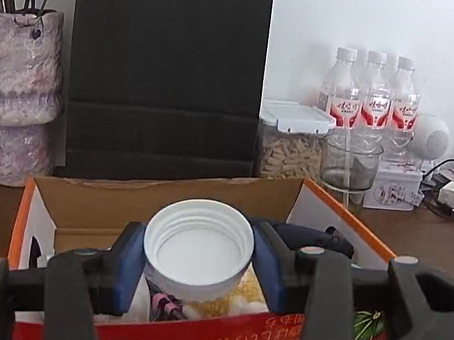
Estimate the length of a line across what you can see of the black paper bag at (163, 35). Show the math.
Physical size ≈ 25.1 cm
Endpoints: (73, 28), (266, 45)
Size in the image = √((266 - 73)² + (45 - 28)²) = 194 px
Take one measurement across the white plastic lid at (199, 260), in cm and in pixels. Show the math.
Physical size ≈ 3.7 cm
Endpoints: (199, 199), (199, 303)
Size in the image = 303 - 199 = 104 px
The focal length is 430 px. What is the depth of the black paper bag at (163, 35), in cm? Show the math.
Depth = focal length × physical size / size in the image = 430 × 25.1 / 194 = 55.6 cm
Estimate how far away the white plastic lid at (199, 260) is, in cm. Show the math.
Depth = focal length × physical size / size in the image = 430 × 3.7 / 104 = 15.3 cm
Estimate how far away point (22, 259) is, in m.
0.325
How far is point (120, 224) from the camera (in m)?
0.489
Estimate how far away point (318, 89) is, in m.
0.709
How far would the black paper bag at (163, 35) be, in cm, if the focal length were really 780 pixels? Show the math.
Depth = focal length × physical size / size in the image = 780 × 25.1 / 194 = 100.9 cm
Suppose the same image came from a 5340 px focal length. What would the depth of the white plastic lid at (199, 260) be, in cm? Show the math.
Depth = focal length × physical size / size in the image = 5340 × 3.7 / 104 = 190.0 cm
